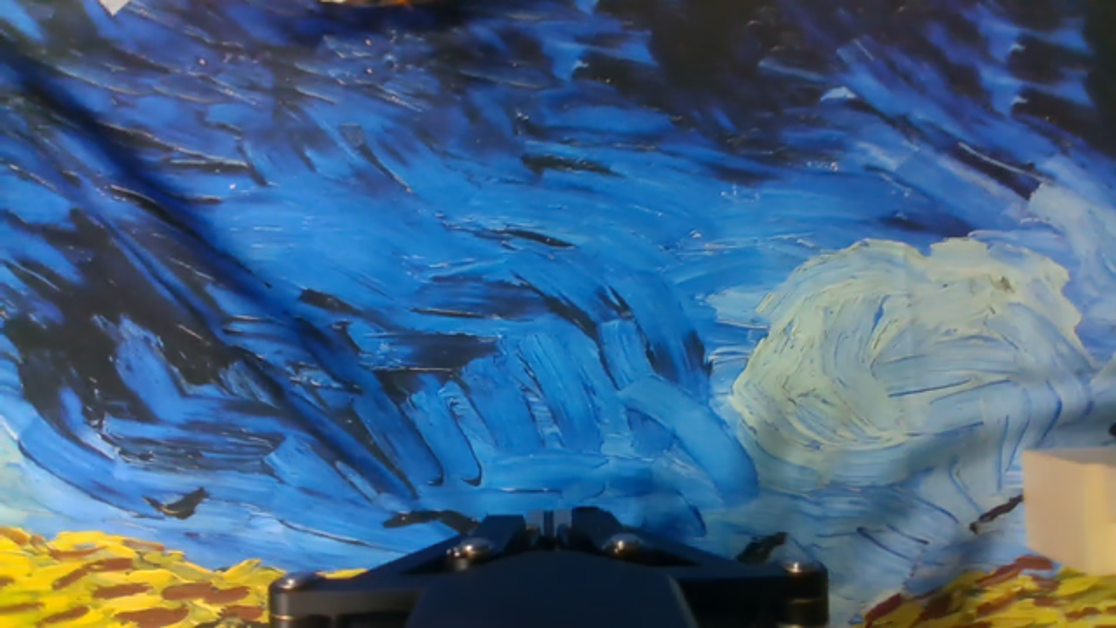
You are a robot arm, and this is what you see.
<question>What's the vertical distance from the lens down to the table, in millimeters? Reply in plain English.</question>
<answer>It's 482 mm up.</answer>
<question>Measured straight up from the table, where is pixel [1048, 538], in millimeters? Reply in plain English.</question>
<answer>It's 19 mm up.</answer>
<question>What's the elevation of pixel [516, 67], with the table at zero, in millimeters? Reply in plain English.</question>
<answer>It's 0 mm up.</answer>
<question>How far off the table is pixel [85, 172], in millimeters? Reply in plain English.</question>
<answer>Its height is 26 mm.</answer>
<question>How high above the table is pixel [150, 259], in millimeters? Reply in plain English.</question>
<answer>Its height is 17 mm.</answer>
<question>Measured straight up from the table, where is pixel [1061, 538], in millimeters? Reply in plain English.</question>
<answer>Its height is 32 mm.</answer>
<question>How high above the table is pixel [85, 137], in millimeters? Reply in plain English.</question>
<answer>It's 15 mm up.</answer>
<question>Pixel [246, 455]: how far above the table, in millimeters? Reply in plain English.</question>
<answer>It's 0 mm up.</answer>
